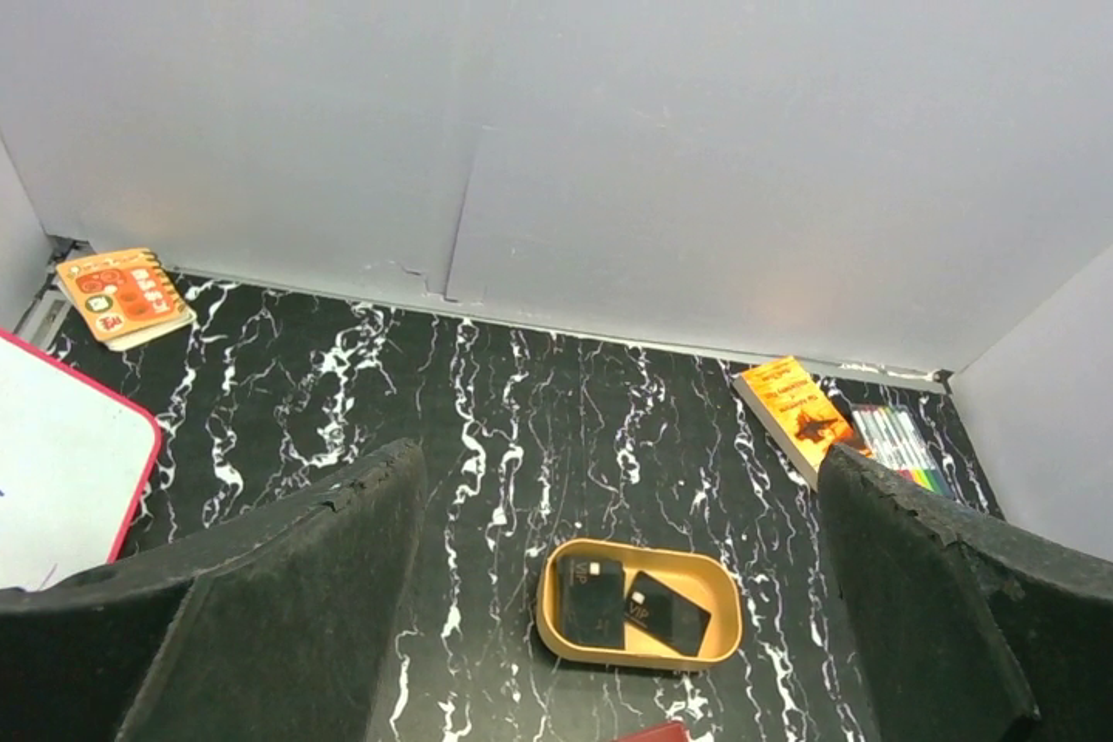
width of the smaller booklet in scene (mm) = 84
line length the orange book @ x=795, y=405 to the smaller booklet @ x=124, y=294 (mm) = 752
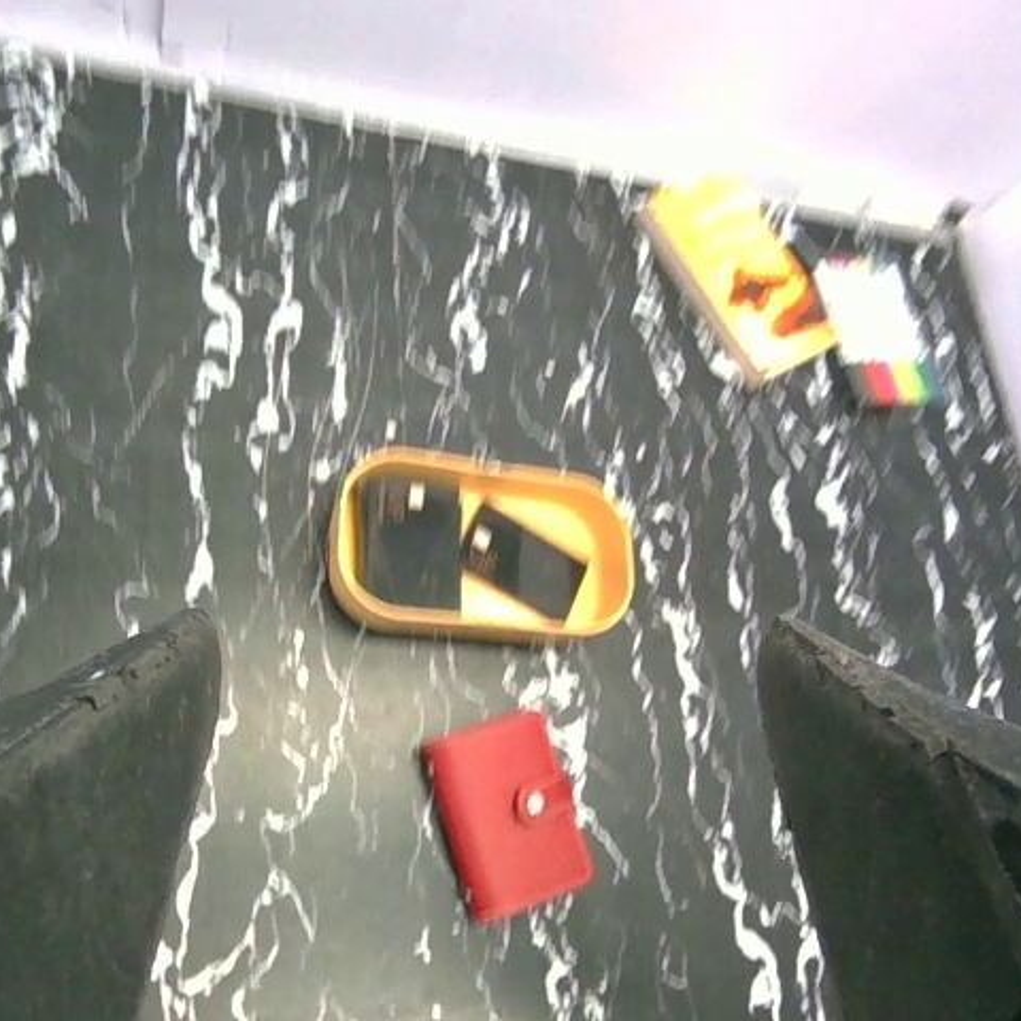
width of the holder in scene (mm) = 78
